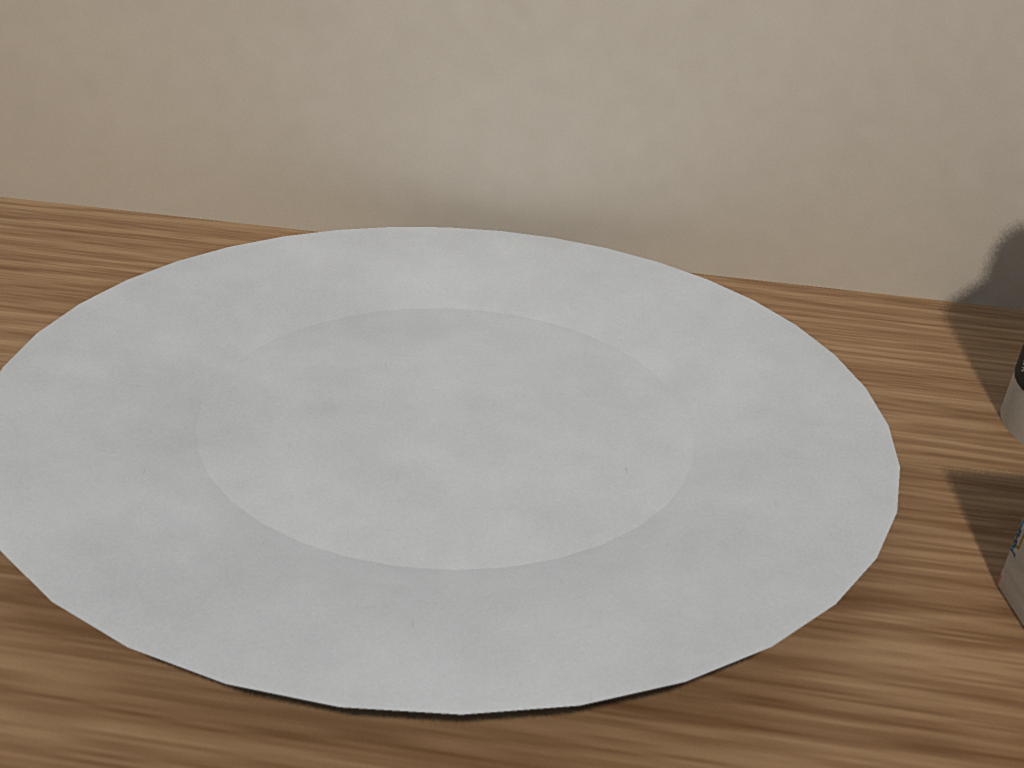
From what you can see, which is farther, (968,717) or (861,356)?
(861,356)

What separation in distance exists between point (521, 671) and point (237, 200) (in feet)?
0.98

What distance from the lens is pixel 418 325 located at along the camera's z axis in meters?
0.35

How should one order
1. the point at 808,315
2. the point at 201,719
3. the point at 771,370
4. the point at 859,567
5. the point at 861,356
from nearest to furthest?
the point at 201,719, the point at 859,567, the point at 771,370, the point at 861,356, the point at 808,315

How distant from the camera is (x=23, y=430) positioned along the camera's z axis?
254mm

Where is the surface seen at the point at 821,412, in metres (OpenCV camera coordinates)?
(0.092, 0.008, 0.292)

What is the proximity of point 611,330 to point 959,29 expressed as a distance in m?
0.17

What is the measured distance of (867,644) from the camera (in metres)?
0.23

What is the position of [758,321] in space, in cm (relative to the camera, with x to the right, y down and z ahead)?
(8.6, -2.2, 34.3)

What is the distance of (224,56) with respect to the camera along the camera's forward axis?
0.40 meters

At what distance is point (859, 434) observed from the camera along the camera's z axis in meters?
0.28

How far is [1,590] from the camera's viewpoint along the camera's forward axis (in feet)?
0.73

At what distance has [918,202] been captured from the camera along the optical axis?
1.280 ft

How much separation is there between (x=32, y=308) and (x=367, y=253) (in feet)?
0.40

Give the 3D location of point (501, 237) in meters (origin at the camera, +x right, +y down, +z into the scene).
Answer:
(-0.004, -0.059, 0.397)

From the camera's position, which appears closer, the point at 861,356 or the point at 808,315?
the point at 861,356

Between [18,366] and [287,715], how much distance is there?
14.6 cm

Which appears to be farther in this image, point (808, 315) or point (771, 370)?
point (808, 315)

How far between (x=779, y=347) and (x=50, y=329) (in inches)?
9.16

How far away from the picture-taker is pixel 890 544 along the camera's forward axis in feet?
0.85

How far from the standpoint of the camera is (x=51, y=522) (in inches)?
8.76

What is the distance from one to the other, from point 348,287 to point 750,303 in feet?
0.48

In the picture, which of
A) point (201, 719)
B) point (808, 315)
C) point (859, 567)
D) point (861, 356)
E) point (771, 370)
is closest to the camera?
point (201, 719)
